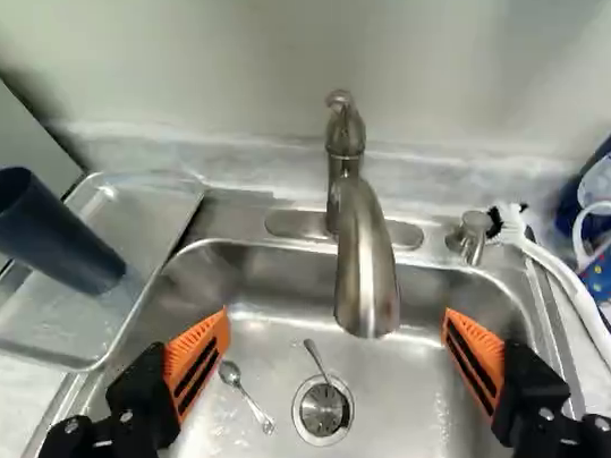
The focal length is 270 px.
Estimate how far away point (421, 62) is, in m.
0.331
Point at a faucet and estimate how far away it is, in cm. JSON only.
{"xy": [365, 261], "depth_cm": 18.8}
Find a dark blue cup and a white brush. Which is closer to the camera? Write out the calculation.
Dark blue cup: at (47, 230), depth ≈ 29.7 cm
White brush: at (573, 294), depth ≈ 37.0 cm
Compare the depths: 29.7 < 37.0
Answer: dark blue cup
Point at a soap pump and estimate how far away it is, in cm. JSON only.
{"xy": [474, 235], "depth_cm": 38.4}
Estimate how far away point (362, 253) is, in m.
0.190
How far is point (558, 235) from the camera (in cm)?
42.4
